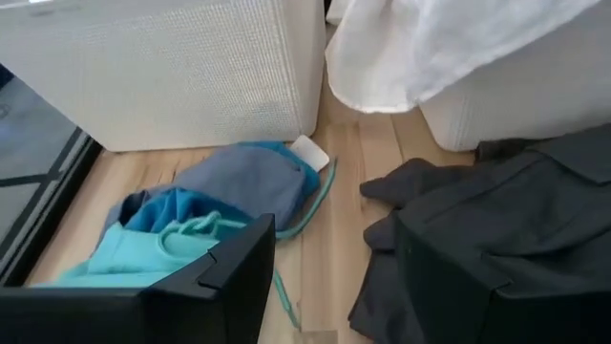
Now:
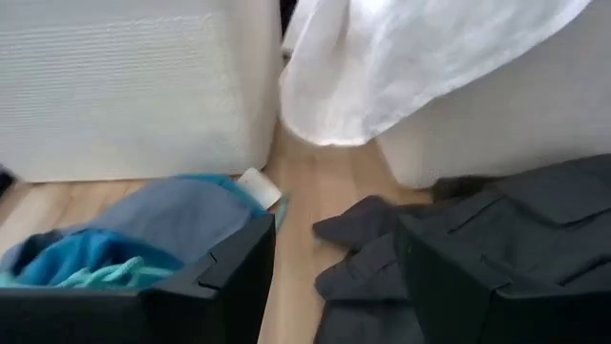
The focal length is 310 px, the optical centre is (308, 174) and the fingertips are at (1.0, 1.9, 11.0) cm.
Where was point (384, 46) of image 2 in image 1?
[430, 19]
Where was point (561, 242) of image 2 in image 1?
[600, 198]
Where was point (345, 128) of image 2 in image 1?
[389, 96]
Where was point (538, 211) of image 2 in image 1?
[579, 171]
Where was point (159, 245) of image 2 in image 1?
[231, 202]
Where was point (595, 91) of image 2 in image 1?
out of view
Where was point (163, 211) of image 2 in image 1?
[231, 174]
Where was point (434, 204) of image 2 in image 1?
[474, 166]
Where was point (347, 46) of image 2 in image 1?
[392, 18]
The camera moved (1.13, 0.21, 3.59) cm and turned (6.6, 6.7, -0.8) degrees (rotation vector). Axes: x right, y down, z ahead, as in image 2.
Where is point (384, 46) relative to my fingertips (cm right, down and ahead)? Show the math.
Match in image 1: (430, 19)
Lens distortion: small
Without the rotation = (430, 19) rotated by (-6.6, -6.7, 0.8) degrees = (387, 67)
Parallax in y = 67 − 46 = 21 px
Pixels from centre = 67 − 174 = -107 px
Depth = (focal length × move down − pixels from centre × move ahead) / parallax = (310 × 0.21 − (-107) × 3.59) / 21 = (65.1 − (-384.13)) / 21 = 449.23 / 21 = 21.4 cm
Right of the camera = (x − centre x) × depth / focal length = (384 − 308) × 21.4 / 310 = 5.2 cm
Down from the camera = (y − centre y) × depth / focal length = (46 − 174) × 21.4 / 310 = -8.8 cm
Offset = (right, down, depth) − fingertips = (5.2, -8.8, 21.4) − (1.0, 1.9, 11.0) = (4.2, -10.7, 10.4) cm
Is that point where the fingertips would close? no
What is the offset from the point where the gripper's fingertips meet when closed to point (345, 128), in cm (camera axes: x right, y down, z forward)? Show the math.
Match in image 1: (389, 96)
Lens distortion: small
Without the rotation = (389, 96) rotated by (-6.6, -6.7, 0.8) degrees = (351, 135)
Parallax in y = 135 − 128 = 7 px, too small to triangulate
Depth ≈ 30.0 cm
Right of the camera = (x − centre x) × depth / focal length = (345 − 308) × 30.0 / 310 = 3.6 cm
Down from the camera = (y − centre y) × depth / focal length = (128 − 174) × 30.0 / 310 = -4.5 cm
Offset = (right, down, depth) − fingertips = (3.6, -4.5, 30.0) − (1.0, 1.9, 11.0) = (2.6, -6.4, 19.0) cm
Is that point where the fingertips would close? no
